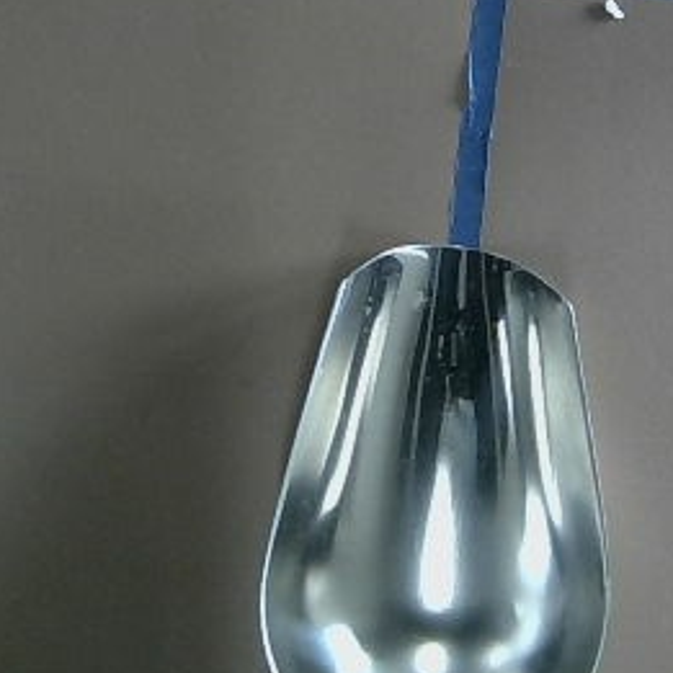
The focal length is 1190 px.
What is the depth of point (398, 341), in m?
0.36
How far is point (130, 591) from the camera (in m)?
0.37
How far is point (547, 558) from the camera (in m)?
0.36
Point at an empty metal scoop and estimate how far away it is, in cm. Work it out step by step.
Location: (439, 553)
Edge pixels: (285, 482), (605, 555)
Apparent span = √((605 - 285)² + (555 - 482)²) = 328 px
Real span ≈ 9.9 cm
Depth = focal length × real span / apparent span = 1190 × 9.9 / 328 = 35.9 cm
